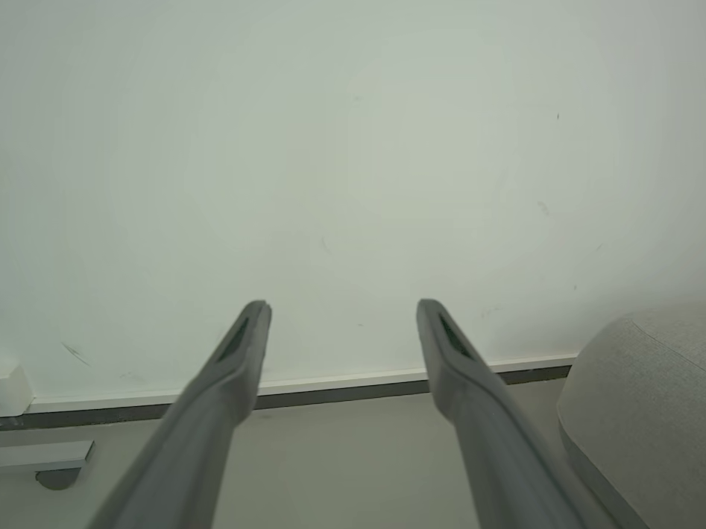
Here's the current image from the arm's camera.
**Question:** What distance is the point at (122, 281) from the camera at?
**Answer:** 23.9 inches

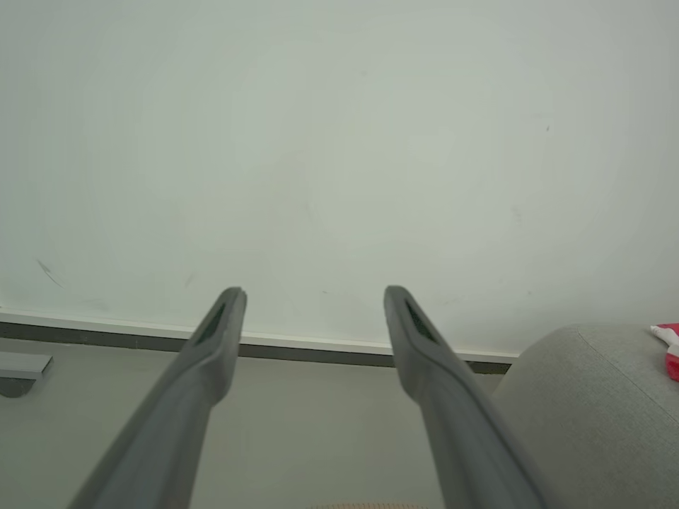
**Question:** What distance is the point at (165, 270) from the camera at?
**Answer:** 25.4 inches

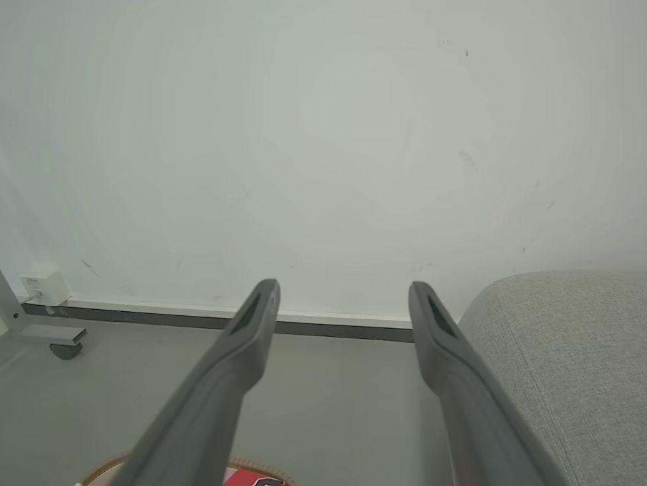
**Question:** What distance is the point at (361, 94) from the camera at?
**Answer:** 22.5 inches

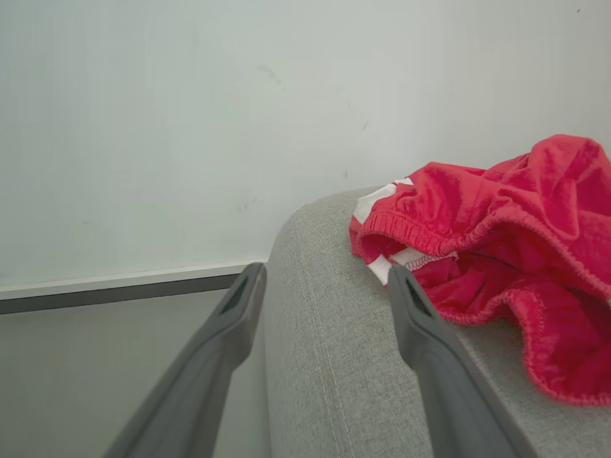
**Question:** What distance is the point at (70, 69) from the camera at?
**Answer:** 18.4 inches

